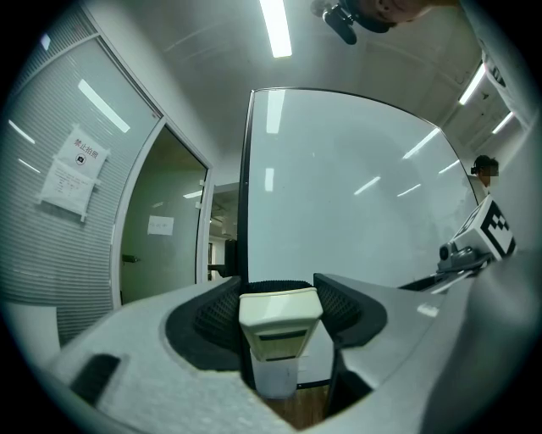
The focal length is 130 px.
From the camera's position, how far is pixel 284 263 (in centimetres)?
21.2

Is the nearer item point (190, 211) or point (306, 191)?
point (306, 191)

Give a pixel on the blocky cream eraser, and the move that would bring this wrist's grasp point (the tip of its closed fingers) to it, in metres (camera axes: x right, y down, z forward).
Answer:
[279,315], offset (-0.004, 0.002, -0.050)

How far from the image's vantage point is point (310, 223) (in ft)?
0.748

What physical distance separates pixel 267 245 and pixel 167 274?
1411 mm

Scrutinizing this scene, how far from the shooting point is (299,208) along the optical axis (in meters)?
0.237

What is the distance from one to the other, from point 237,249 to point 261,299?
0.158 m

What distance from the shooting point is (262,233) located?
0.746 ft

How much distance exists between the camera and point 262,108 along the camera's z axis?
332mm

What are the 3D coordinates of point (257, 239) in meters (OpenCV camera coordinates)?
(-0.026, 0.042, 0.225)

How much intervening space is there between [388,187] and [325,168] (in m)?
0.164

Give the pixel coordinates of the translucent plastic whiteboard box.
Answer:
(275, 373)

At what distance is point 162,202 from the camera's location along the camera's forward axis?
1025mm

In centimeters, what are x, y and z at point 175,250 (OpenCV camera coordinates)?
(-104.5, 37.0, 116.1)

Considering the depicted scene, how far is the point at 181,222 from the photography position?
4.184 ft

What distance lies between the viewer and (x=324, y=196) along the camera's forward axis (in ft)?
0.790

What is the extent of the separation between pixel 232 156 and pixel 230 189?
1.806 feet

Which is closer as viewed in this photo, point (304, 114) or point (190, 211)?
point (304, 114)

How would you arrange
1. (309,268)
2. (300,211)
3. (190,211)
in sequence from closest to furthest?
(309,268)
(300,211)
(190,211)
